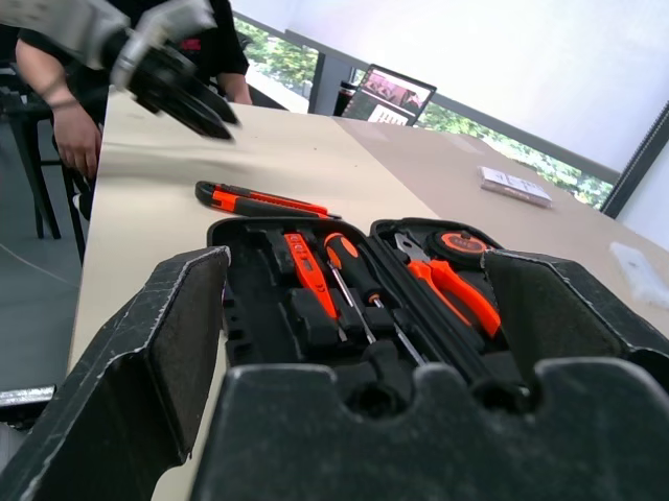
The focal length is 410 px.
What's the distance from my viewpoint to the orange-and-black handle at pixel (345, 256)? Depth: 341 mm.
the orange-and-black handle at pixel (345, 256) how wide It's about 22 mm across.
